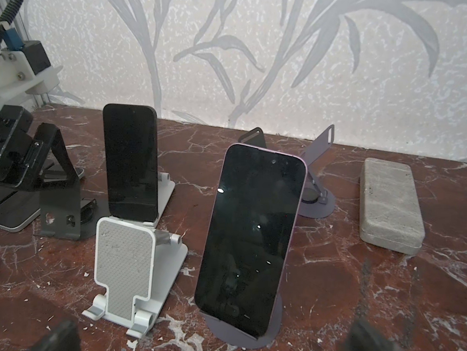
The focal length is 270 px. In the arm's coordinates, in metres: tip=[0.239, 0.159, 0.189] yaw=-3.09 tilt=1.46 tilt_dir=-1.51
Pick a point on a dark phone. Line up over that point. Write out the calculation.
Dark phone: at (251, 239)
Where the gripper would land: below the picture
Offset right in the picture: about 0.028 m
Offset up in the picture: about 0.113 m
Picture right, in the arm's axes = (cos(yaw), sin(yaw)) = (cos(-3.09), sin(-3.09)) = (-0.999, -0.052)
Picture up, in the arm's axes = (-sin(yaw), cos(yaw)) = (0.052, -0.999)
Move = offset right * picture right + offset up * picture up = 0.028 * (-0.999, -0.052) + 0.113 * (0.052, -0.999) = (-0.022, -0.114) m
Target = tip + move = (0.239, 0.159) + (-0.022, -0.114) = (0.217, 0.045) m
Length of the move = sqrt((-0.022)^2 + (-0.114)^2) = 0.116 m
Lined up to begin with (within 0.02 m)? 0.116 >= 0.02, so no
